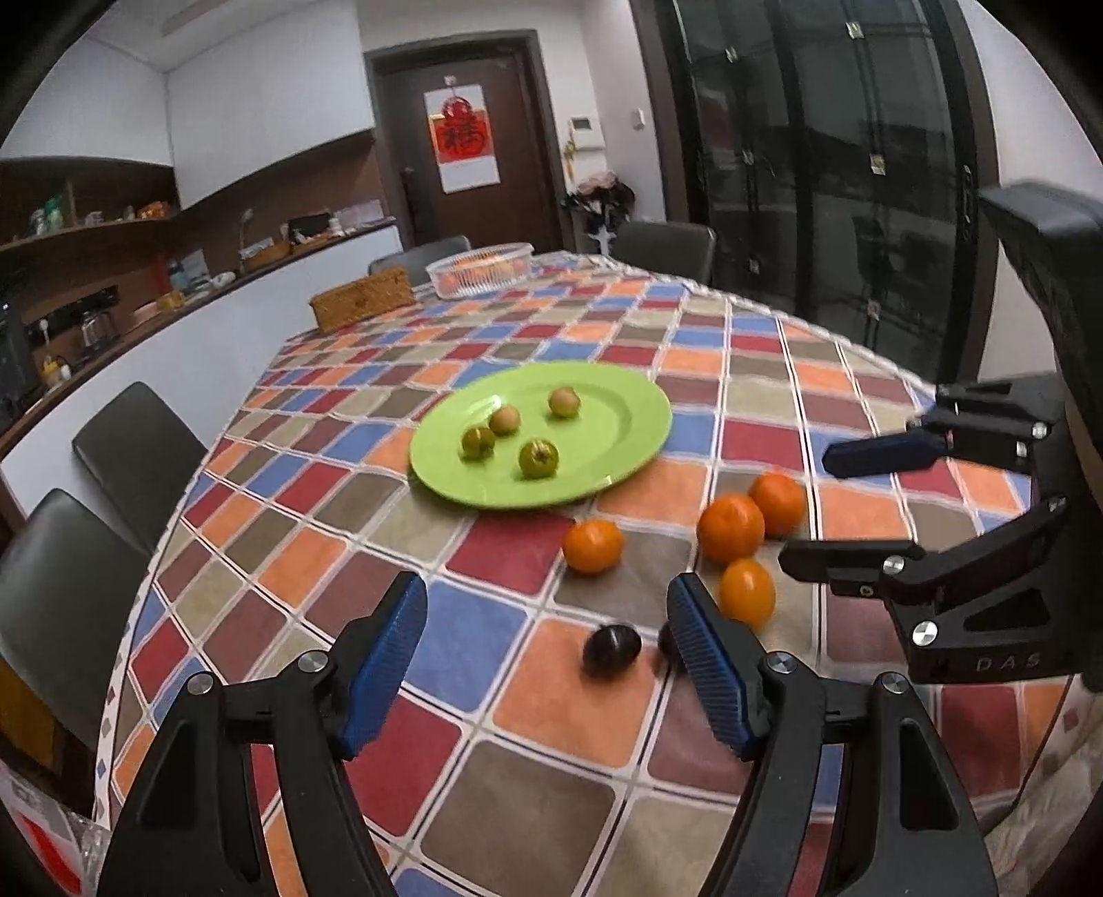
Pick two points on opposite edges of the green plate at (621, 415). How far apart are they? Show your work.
Actual size ≈ 21.6 cm
Opposite edges: (410, 444), (671, 426)
Size in the image = √((671 − 410)² + (444 − 426)²) = 262 px
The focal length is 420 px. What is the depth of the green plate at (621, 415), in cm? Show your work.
Distance = focal length × actual size / size in the image = 420 × 21.6 / 262 = 34.6 cm
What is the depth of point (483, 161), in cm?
196.6
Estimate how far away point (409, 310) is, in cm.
88.3
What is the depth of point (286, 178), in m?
1.470
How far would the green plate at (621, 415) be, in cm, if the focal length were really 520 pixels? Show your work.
Distance = focal length × actual size / size in the image = 520 × 21.6 / 262 = 42.9 cm
